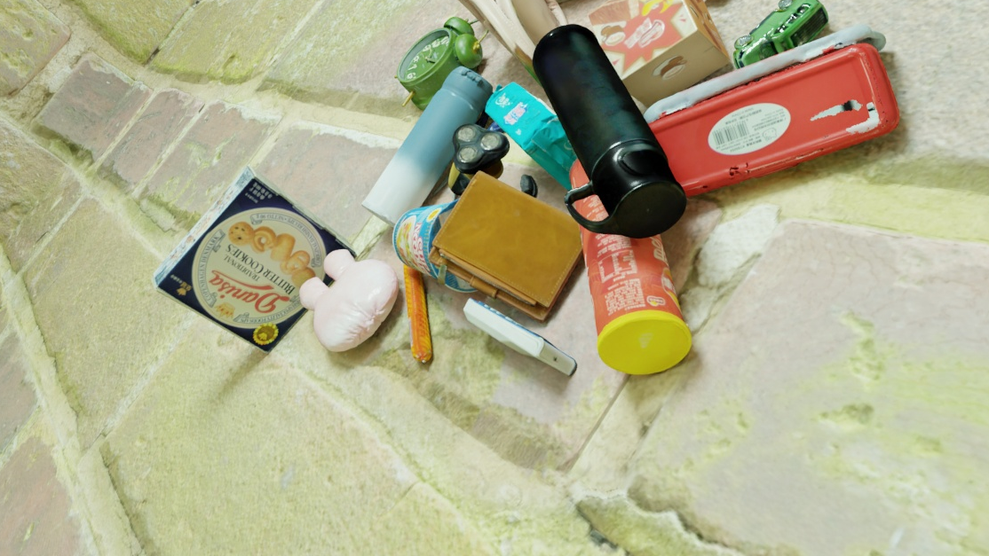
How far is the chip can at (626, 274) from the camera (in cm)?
70.0
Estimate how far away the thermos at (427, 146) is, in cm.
101.1
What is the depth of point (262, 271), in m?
0.995
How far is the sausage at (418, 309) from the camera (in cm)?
88.9
